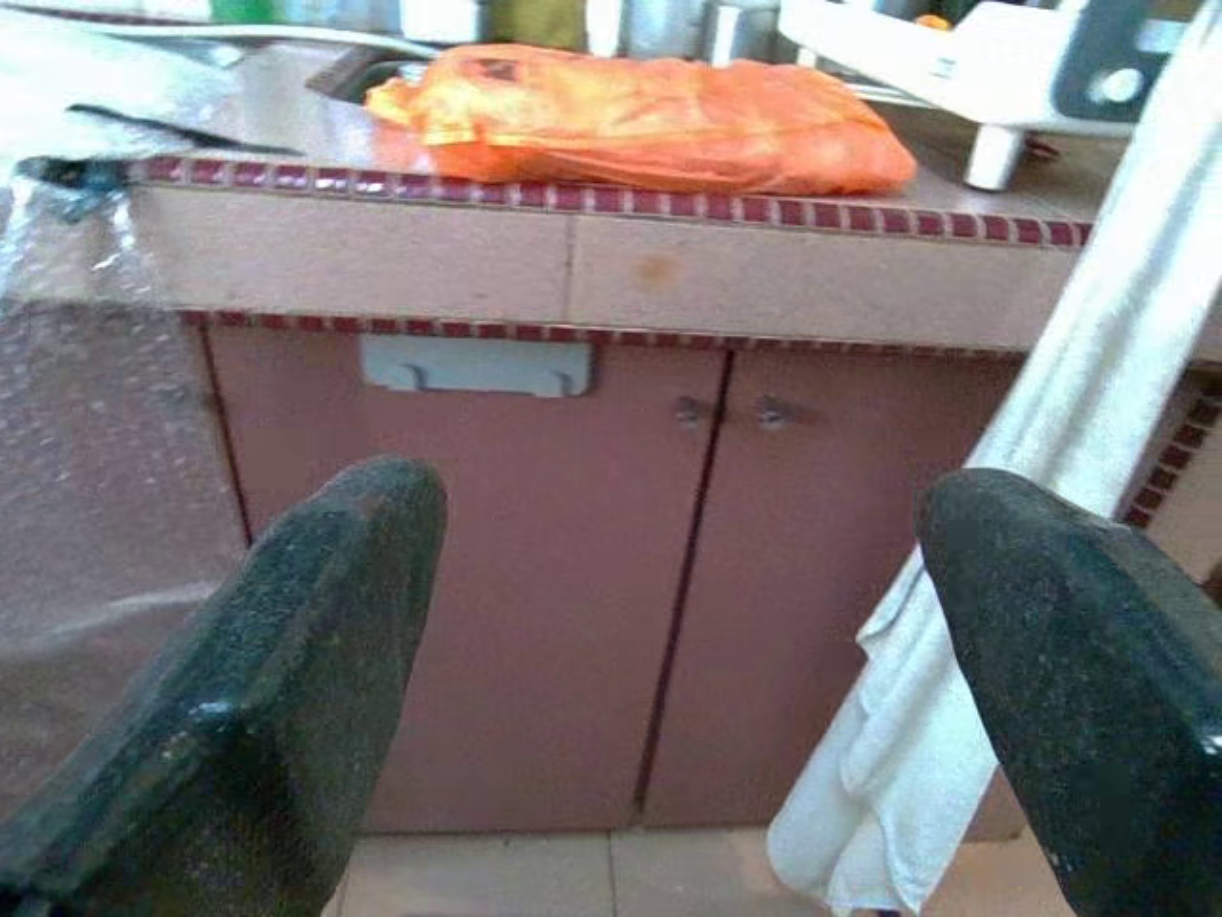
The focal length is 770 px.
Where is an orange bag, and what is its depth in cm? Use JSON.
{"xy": [631, 121], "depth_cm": 39.4}
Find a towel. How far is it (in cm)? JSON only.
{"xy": [1074, 411], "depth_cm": 44.1}
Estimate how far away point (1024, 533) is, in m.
0.079
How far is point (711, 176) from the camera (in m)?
0.407
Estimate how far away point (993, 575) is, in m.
0.084
